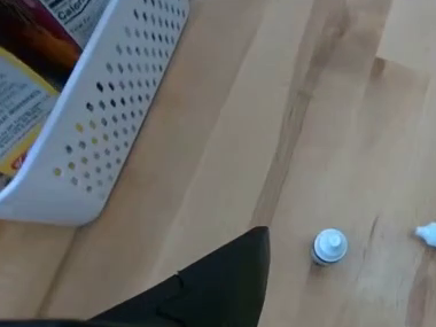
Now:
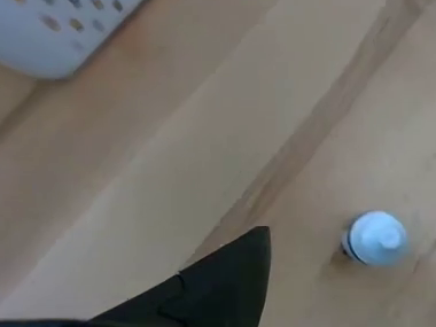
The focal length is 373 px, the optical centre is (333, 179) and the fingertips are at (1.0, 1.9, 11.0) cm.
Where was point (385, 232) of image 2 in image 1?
[332, 239]
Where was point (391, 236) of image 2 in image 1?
[336, 239]
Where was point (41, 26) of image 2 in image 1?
[76, 190]
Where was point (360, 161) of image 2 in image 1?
[307, 200]
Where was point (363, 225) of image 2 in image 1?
[319, 240]
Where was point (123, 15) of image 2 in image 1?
[121, 165]
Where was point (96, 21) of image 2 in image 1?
[109, 176]
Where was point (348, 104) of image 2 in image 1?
[286, 169]
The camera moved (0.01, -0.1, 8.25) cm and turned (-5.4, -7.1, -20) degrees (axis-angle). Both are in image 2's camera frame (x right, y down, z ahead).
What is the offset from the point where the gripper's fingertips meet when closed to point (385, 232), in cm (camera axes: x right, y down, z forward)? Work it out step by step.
Same point in image 1: (332, 239)
Lens distortion: small
Without the rotation = (332, 239) rotated by (5.4, 7.1, 20) degrees = (363, 208)
Disparity in y = 208 - 232 = -24 px
Pixels from centre = 208 - 179 = 29 px
Depth = (focal length * move down - pixels from centre * move ahead) / disparity = (373 * (-0.1) - 29 * 8.25) / (-24) = (-37.3 - 239.25) / (-24) = -276.55 / (-24) = 11.5 cm
Right of the camera = (x - centre x) * depth / focal length = (385 - 333) * 11.5 / 373 = 1.6 cm
Down from the camera = (y - centre y) * depth / focal length = (232 - 179) * 11.5 / 373 = 1.6 cm
Offset = (right, down, depth) - fingertips = (1.6, 1.6, 11.5) - (1.0, 1.9, 11.0) = (0.6, -0.3, 0.5) cm
If I closed now, would that point be between the fingertips? maybe
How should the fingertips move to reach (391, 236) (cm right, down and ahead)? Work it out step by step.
Same point in image 1: (336, 239)
Lens distortion: small
Without the rotation = (336, 239) rotated by (5.4, 7.1, 20) degrees = (367, 210)
Disparity in y = 210 - 236 = -26 px
Pixels from centre = 210 - 179 = 31 px
Depth = (focal length * move down - pixels from centre * move ahead) / disparity = (373 * (-0.1) - 31 * 8.25) / (-26) = (-37.3 - 255.75) / (-26) = -293.05 / (-26) = 11.3 cm
Right of the camera = (x - centre x) * depth / focal length = (391 - 333) * 11.3 / 373 = 1.8 cm
Down from the camera = (y - centre y) * depth / focal length = (236 - 179) * 11.3 / 373 = 1.7 cm
Offset = (right, down, depth) - fingertips = (1.8, 1.7, 11.3) - (1.0, 1.9, 11.0) = (0.8, -0.2, 0.3) cm
If I closed now, would that point be between the fingertips? yes
